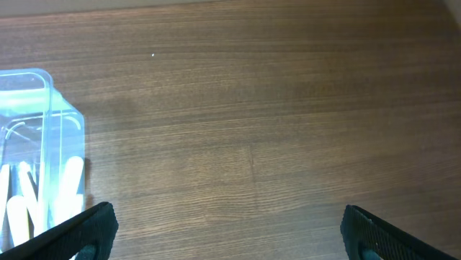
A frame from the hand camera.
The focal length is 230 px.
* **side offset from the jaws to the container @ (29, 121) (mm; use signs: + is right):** -291
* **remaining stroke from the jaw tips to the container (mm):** 238
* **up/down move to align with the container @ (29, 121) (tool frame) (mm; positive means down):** 59
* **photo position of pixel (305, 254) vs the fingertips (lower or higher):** lower
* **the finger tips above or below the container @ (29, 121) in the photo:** below
